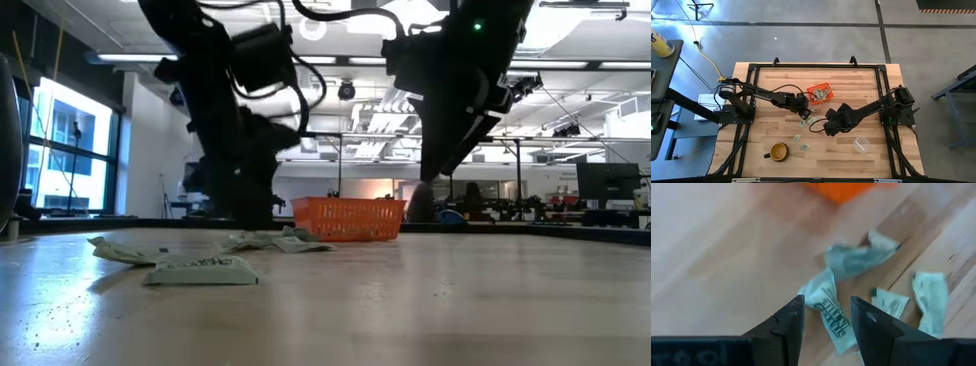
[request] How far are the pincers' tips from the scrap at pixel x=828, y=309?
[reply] 0.004 metres
